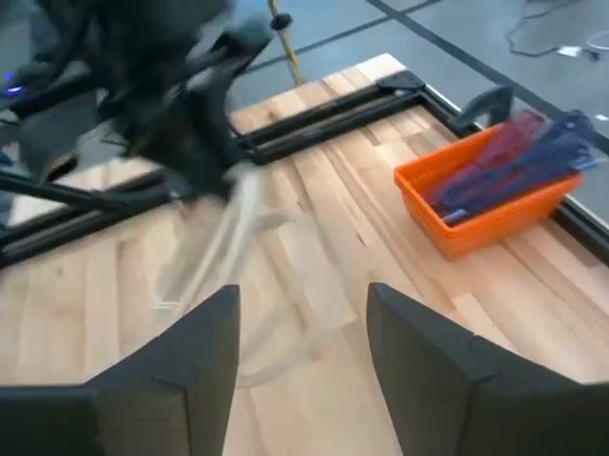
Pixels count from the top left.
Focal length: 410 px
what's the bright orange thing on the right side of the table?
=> It's a small plastic basket.
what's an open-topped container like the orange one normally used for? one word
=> Storage
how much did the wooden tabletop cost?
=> Can't tell the tabletop's price from a photo.
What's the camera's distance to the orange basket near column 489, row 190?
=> approx. 46.5 centimetres
